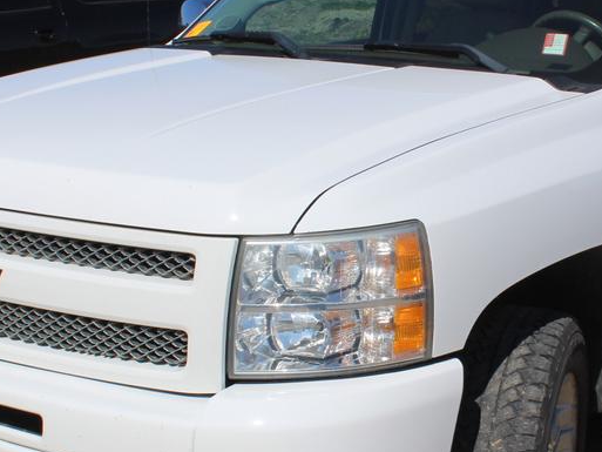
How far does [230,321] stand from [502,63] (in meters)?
1.47

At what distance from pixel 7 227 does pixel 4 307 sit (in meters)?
0.20

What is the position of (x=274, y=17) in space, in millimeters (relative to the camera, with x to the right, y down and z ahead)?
(-93, -747, 4663)

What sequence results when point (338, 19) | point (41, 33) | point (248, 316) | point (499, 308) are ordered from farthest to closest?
point (41, 33), point (338, 19), point (499, 308), point (248, 316)

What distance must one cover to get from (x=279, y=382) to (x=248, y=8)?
7.44 feet

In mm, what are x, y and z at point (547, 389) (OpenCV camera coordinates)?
(620, 412, 3202)

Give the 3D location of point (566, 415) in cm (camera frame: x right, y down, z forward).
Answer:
(74, 53, 352)

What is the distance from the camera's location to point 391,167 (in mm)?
2957

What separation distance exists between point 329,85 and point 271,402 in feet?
3.98

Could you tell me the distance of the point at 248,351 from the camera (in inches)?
112

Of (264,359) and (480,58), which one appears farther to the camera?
(480,58)

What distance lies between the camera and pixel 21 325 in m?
3.13

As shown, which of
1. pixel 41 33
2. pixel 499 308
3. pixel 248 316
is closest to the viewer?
pixel 248 316

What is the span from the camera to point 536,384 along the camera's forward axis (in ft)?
10.5

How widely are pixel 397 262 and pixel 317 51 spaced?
1546 mm

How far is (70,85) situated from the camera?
3.94m

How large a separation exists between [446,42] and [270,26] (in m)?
0.78

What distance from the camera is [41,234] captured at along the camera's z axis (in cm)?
303

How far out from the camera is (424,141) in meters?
3.11

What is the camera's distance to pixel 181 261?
2.88 m

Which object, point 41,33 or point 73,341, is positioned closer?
point 73,341

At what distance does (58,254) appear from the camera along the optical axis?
3.04 metres
